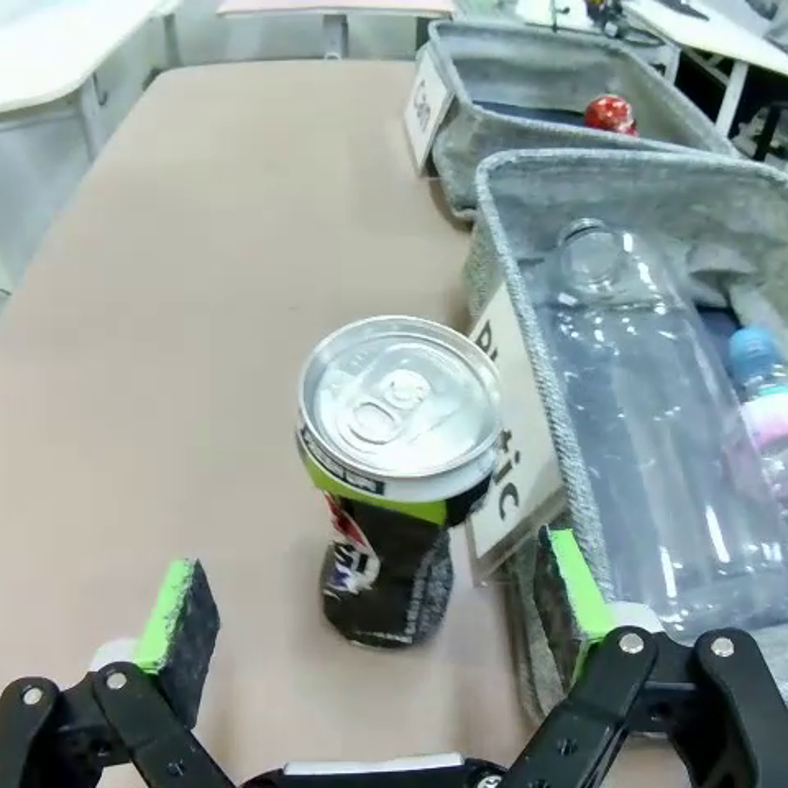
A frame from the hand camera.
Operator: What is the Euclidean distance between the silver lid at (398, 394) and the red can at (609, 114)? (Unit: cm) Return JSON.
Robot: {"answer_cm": 46.0}
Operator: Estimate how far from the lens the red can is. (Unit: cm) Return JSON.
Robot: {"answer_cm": 45.8}
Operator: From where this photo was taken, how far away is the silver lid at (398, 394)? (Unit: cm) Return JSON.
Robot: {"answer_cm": 15.2}
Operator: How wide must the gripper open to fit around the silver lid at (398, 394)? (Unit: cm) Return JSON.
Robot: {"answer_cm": 5.2}
